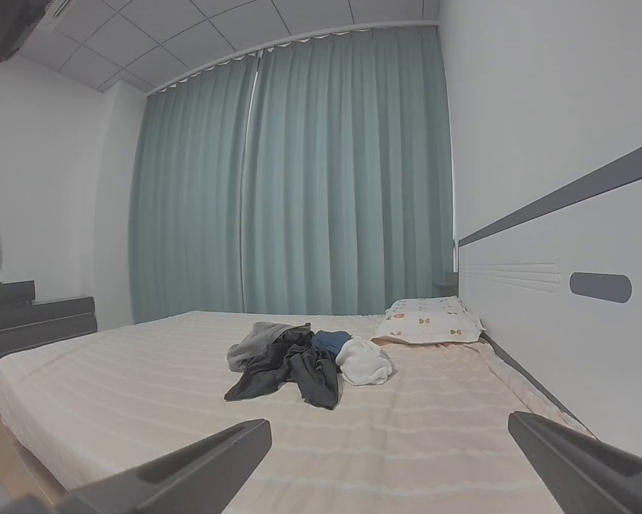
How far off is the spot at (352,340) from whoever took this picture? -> 0.66 metres, roughly.
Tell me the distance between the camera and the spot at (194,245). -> Depth: 2.40 metres.
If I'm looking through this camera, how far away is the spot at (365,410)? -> The depth is 0.48 metres.
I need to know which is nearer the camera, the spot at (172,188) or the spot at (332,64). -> The spot at (332,64) is closer.
